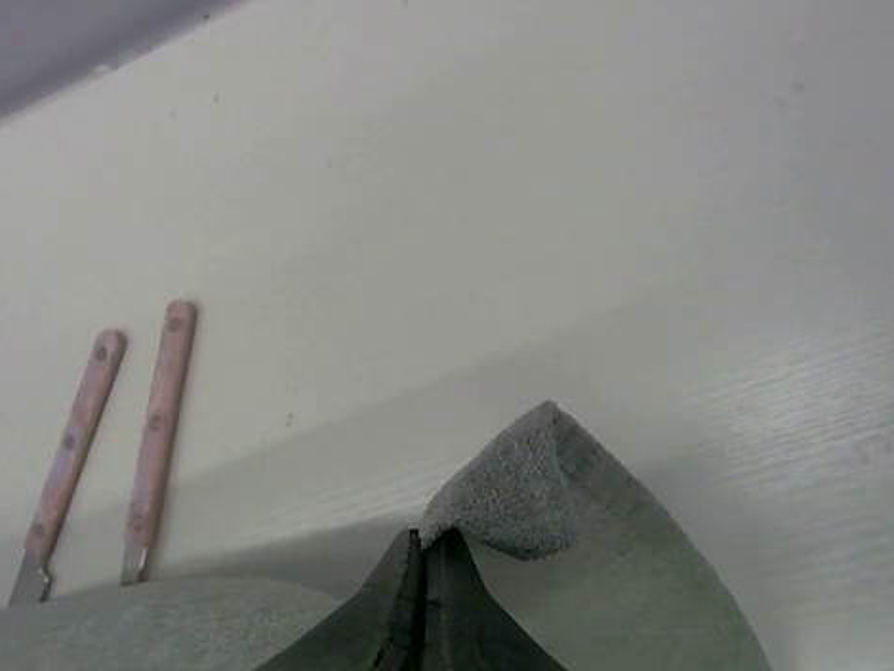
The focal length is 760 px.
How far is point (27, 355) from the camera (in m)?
0.372
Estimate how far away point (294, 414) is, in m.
0.333
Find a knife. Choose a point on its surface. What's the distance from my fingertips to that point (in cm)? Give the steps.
Where the fingertips would meet: at (431, 545), depth: about 14.9 cm
Knife: at (31, 586), depth: about 36.6 cm
Ahead = object depth - fingertip depth = 36.6 - 14.9 = 21.7 cm
Right of the fingertips: about -20.4 cm
Down from the fingertips: about 4.9 cm
Straight-line distance = sqrt(ahead^2 + right^2 + down^2) = sqrt(21.7^2 + (-20.4)^2 + 4.9^2) = 30.2 cm
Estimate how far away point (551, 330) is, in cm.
30.4
